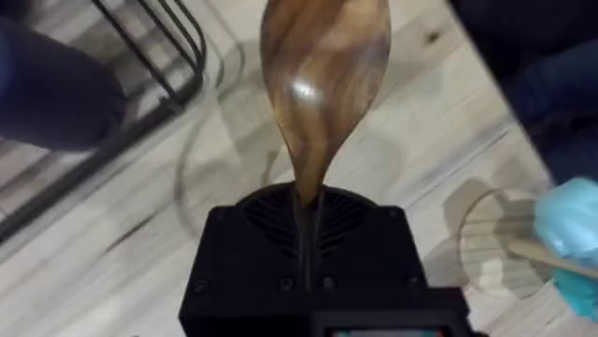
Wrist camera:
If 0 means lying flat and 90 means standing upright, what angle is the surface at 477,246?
About 3 deg

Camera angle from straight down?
About 8 deg

